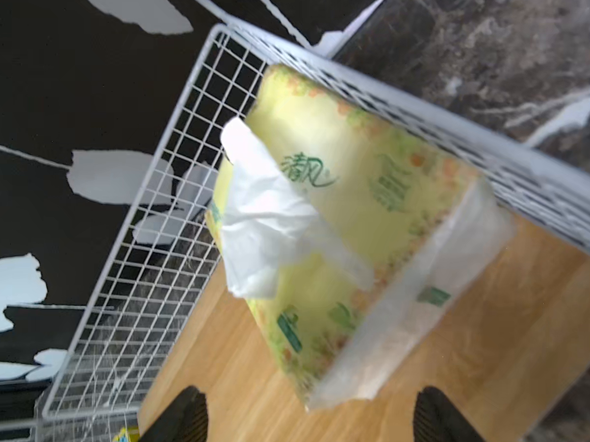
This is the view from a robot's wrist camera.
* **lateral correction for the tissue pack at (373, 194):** right
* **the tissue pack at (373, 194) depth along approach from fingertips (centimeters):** 3.9
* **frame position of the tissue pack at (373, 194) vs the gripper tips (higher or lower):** higher
